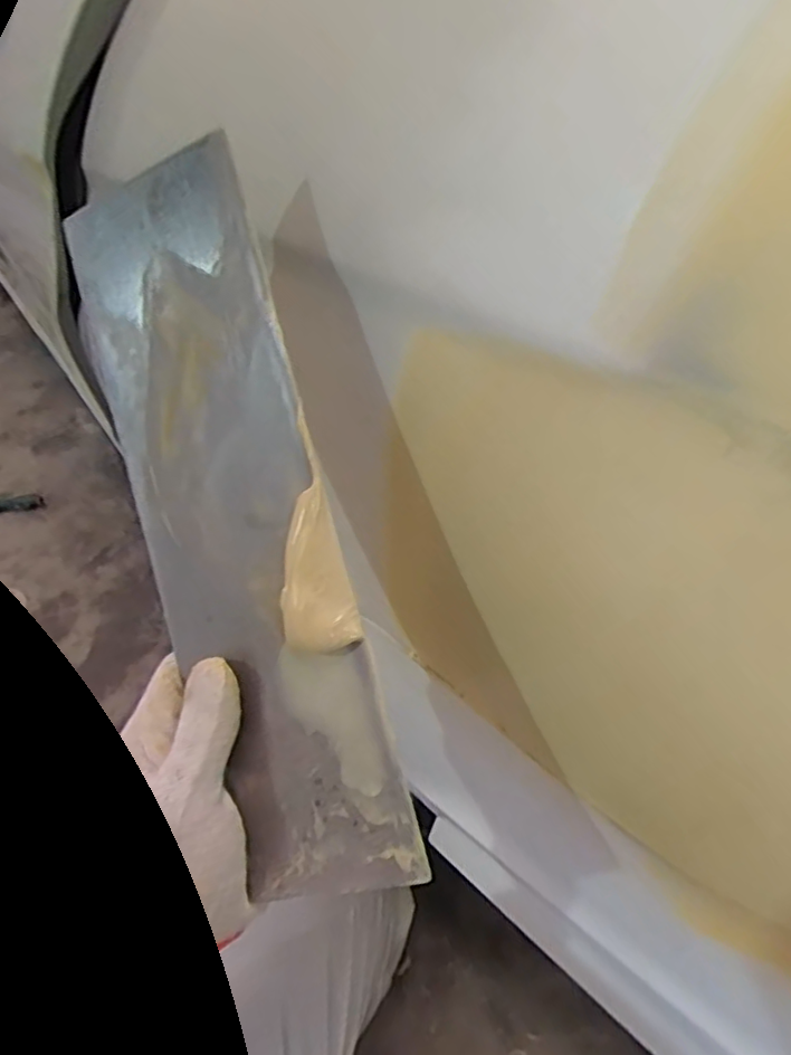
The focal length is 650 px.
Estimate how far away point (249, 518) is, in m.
0.293
